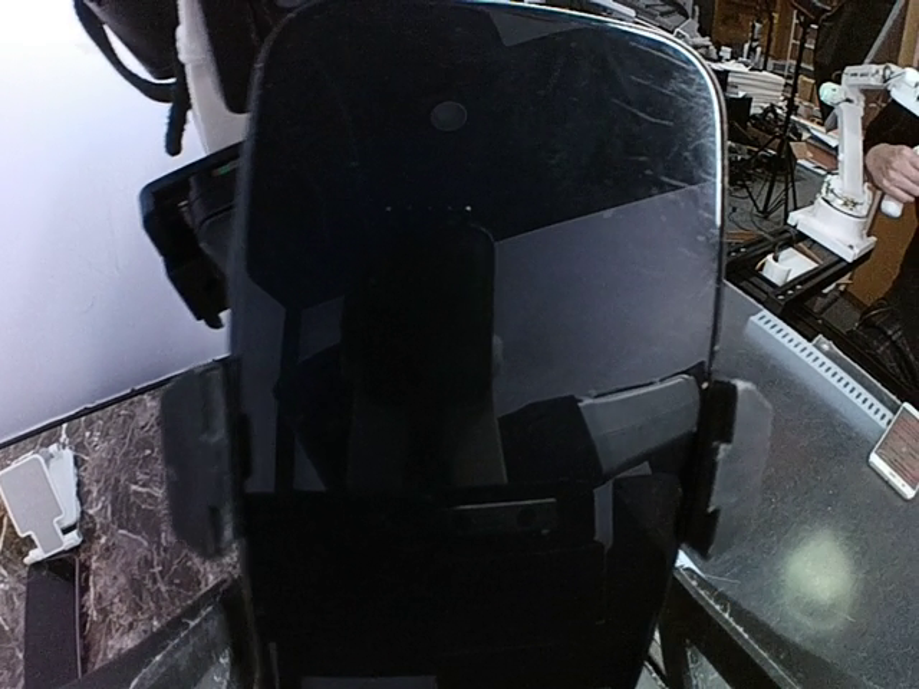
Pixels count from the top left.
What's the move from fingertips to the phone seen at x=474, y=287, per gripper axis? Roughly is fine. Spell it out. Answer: Right by zero centimetres, up by seven centimetres, forward by zero centimetres.
